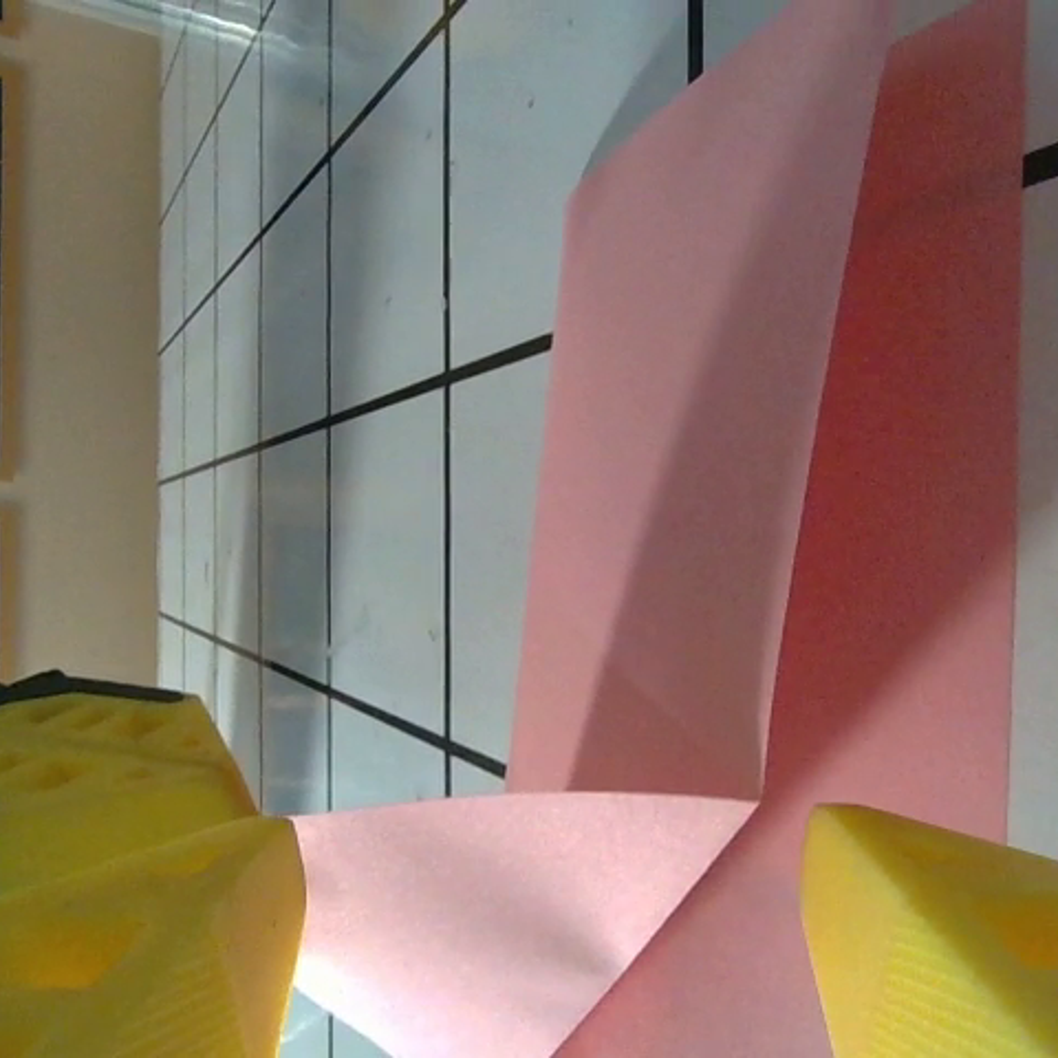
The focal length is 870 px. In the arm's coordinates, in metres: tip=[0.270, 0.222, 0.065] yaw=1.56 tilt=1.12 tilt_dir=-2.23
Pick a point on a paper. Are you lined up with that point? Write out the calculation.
Paper: pixel (770, 633)
Going straight down, the gripper lands at: (880, 802)
Offset right in the image ≈ -0.014 m
Offset up in the image ≈ 0.024 m
Image right, in the arm's axes = (cos(yaw), sin(yaw)) = (cos(1.56), sin(1.56)) = (0.011, 1.000)
Image up, in the arm's axes = (-sin(yaw), cos(yaw)) = (-1.000, 0.011)
Move = offset right × image right + offset up × image up = -0.014 × (0.011, 1.000) + 0.024 × (-1.000, 0.011) = (-0.024, -0.014) m
Goal = tip + move = (0.270, 0.222) + (-0.024, -0.014) = (0.246, 0.208) m
Length of the move = √((-0.024)² + (-0.014)²) = 0.028 m
Lined up (within 0.02 m)? 0.028 ≥ 0.02, so no
